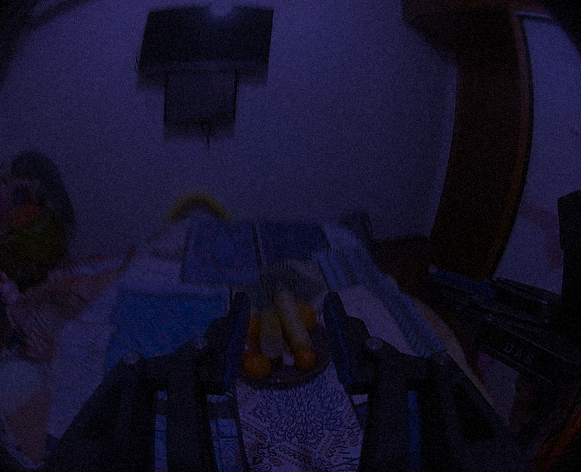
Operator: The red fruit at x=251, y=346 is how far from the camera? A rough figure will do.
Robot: 32 centimeters
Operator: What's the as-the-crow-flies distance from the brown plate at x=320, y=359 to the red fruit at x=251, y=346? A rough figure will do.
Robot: 11 centimeters
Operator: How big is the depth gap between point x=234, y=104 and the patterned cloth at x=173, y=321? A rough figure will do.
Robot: 69 centimeters
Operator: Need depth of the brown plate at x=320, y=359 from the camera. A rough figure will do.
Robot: 33 centimeters
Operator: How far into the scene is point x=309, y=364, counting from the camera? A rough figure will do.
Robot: 31 centimeters
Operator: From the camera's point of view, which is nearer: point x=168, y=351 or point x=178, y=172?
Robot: point x=168, y=351
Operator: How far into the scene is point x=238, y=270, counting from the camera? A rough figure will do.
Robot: 59 centimeters
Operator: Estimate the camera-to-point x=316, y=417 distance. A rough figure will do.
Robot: 25 centimeters
